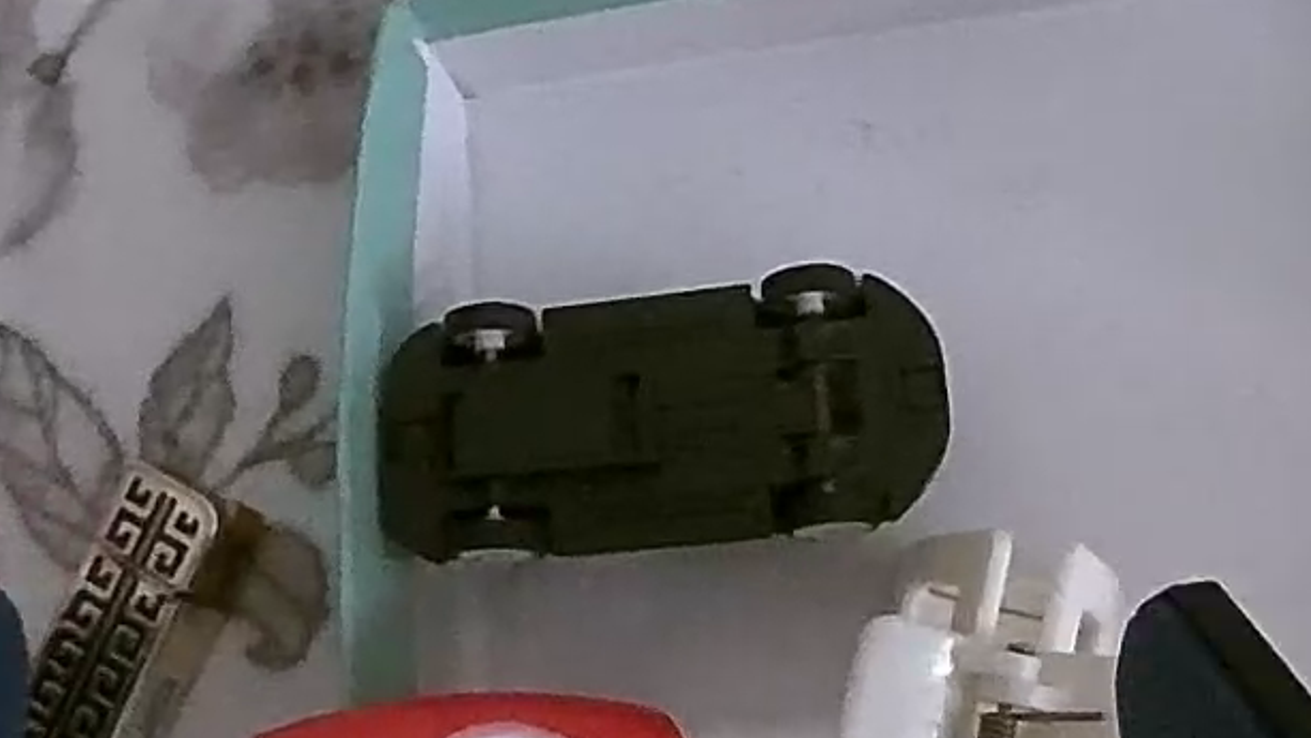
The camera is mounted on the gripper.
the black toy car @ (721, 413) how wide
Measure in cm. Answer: Around 3.3 centimeters across.
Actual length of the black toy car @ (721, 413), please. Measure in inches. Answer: close to 3.0 inches
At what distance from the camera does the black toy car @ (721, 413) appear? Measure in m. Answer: It's roughly 0.168 meters from the lens.
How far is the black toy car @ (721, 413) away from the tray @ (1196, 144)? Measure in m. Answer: Looks like 0.089 meters.
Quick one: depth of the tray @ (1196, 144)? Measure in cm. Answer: It's about 18.9 centimeters away.
